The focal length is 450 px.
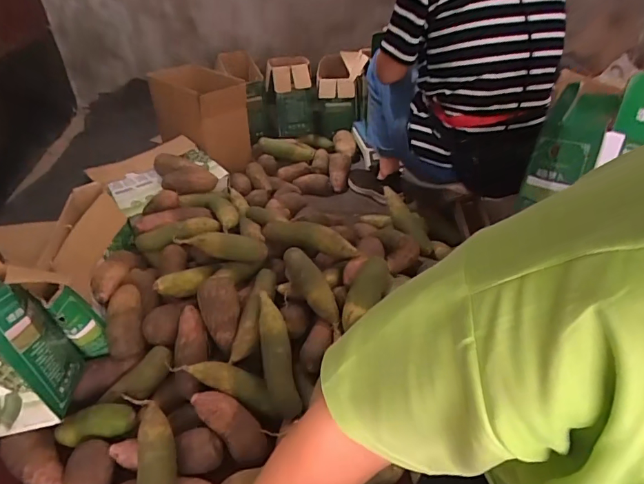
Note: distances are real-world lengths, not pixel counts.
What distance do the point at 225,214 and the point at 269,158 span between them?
48.5cm

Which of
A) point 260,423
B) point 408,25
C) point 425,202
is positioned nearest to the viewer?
point 260,423

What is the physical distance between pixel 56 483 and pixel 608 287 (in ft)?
2.937

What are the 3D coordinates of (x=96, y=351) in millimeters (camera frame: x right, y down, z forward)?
(-469, 227, 920)

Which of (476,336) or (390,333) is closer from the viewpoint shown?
(476,336)

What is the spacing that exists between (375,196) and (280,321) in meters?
0.749

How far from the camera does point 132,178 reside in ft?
4.508

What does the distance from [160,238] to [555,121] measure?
88.2 cm

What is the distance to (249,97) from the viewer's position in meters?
1.824

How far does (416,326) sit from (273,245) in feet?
2.550

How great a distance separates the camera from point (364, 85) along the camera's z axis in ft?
5.457

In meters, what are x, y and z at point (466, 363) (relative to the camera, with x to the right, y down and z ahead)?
(0.075, 0.064, 0.237)

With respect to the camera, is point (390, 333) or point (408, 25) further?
point (408, 25)

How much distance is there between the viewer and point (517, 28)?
979 mm

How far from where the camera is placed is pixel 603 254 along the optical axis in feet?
0.611

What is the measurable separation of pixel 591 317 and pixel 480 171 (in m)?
1.014

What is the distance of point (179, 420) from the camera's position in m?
0.840

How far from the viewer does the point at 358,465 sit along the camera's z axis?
36.4cm

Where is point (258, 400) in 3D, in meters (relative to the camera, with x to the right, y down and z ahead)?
(-0.118, 0.292, 0.822)

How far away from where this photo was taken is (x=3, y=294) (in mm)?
683

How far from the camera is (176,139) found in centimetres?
153.9

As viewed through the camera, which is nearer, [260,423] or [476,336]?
[476,336]

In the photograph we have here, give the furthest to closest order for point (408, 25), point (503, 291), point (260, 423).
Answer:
point (408, 25) → point (260, 423) → point (503, 291)
